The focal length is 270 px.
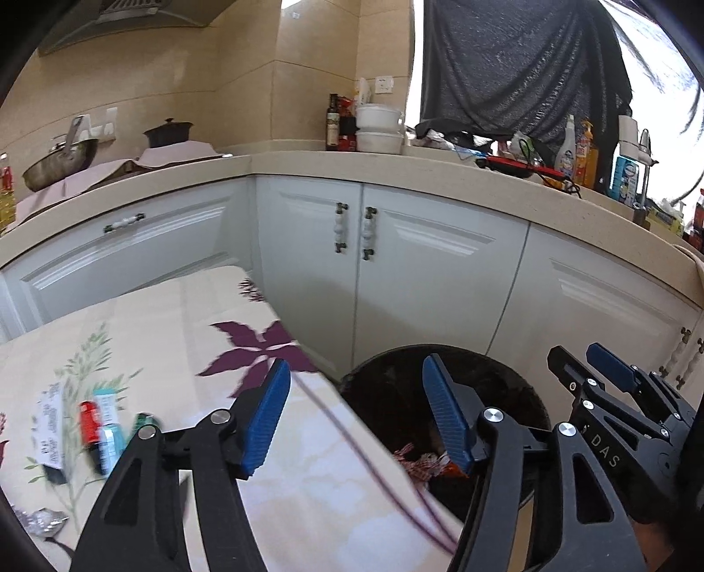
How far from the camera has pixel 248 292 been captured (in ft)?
1.137

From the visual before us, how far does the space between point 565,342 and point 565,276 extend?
0.129 meters

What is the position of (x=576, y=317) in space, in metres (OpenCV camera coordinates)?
(0.393, 0.040, 0.362)

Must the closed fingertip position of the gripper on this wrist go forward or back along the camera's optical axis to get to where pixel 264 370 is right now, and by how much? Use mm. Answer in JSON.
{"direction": "forward", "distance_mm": 100}

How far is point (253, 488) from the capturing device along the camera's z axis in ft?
0.444

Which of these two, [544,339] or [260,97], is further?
[260,97]

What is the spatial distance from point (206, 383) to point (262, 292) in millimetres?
763

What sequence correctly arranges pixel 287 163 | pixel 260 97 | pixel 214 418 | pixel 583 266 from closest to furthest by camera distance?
1. pixel 214 418
2. pixel 583 266
3. pixel 287 163
4. pixel 260 97

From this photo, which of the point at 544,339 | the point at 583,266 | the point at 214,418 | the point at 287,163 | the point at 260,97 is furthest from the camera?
the point at 260,97

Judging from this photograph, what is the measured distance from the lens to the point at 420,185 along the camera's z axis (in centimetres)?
43.9

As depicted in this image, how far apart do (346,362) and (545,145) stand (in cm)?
102.7

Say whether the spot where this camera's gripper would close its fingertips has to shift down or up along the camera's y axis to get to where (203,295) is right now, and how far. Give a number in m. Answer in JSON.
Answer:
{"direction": "up", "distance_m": 0.035}

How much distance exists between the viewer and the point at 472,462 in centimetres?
6.1

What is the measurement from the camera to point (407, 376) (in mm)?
377

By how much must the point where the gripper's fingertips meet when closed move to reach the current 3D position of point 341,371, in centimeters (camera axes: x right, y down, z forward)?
(-4.8, 20.7, 71.2)

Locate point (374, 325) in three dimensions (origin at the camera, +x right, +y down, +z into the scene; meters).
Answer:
(0.046, 0.076, 0.672)

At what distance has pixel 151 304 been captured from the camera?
0.996ft

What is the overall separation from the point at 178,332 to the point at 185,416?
0.124m

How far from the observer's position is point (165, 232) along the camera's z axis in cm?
56.0

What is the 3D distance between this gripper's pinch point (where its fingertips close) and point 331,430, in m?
0.087

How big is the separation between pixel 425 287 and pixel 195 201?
2.047ft

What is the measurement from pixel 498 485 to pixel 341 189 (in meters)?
0.593

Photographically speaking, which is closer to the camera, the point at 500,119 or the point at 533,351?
the point at 533,351

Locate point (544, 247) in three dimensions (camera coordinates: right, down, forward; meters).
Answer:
(0.313, -0.080, 0.366)

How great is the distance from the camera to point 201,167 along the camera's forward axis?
1.849ft

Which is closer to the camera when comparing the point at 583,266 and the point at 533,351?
the point at 583,266

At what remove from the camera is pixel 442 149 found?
864mm
